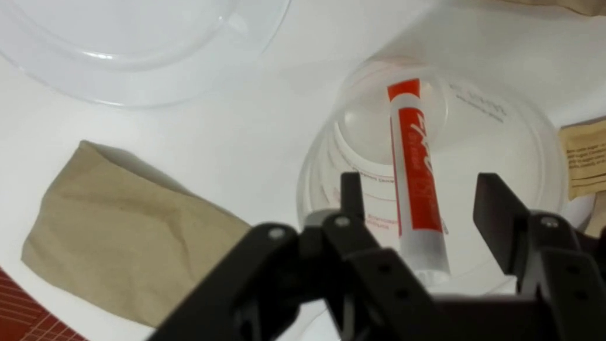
For the red marker, the width is 17 millimetres.
From the lens, the red marker is about 191 millimetres away.
